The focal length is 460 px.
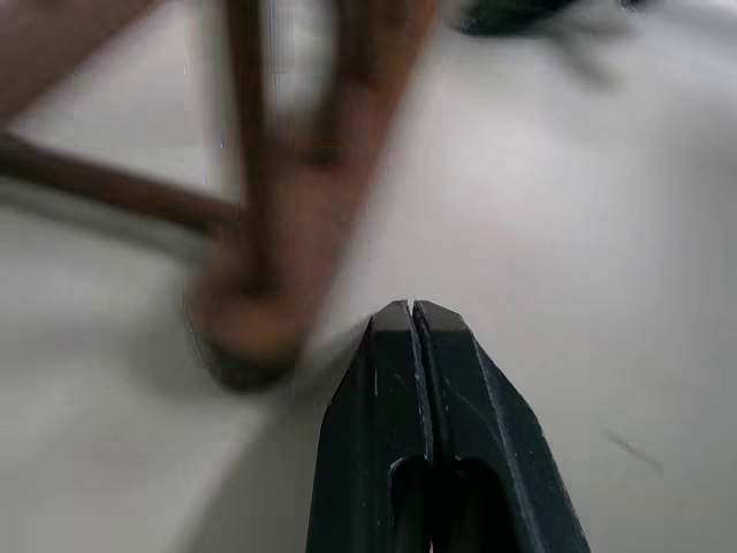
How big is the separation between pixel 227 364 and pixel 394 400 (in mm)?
36

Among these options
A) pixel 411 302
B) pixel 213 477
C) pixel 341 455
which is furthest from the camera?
pixel 411 302

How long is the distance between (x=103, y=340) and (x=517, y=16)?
0.649ft

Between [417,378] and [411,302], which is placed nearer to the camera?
[417,378]

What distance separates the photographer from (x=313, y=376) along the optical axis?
92 millimetres

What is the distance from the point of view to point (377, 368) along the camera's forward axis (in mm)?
69

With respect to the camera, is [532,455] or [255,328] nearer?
[532,455]

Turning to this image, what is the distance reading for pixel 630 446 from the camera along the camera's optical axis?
0.094 meters

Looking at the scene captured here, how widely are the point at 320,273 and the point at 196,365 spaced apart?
0.030 meters

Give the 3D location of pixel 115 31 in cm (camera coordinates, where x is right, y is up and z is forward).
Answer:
(-7.7, 7.5, 13.8)

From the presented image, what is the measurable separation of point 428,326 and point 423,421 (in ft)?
0.066

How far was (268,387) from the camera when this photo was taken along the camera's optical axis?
0.293 feet

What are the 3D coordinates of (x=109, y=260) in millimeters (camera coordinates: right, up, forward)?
(-55, 4, 97)

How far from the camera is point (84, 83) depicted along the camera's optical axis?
125 mm

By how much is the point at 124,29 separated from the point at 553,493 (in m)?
0.165

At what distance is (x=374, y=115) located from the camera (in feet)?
0.413

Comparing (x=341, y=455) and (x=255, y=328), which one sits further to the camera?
(x=255, y=328)

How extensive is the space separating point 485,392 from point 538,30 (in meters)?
0.191

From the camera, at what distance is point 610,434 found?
94 mm

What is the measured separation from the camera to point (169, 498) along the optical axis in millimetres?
79

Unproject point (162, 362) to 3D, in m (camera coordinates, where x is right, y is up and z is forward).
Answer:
(-0.040, -0.017, 0.089)

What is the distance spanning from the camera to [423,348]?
76 millimetres

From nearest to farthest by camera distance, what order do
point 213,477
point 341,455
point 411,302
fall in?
1. point 341,455
2. point 213,477
3. point 411,302
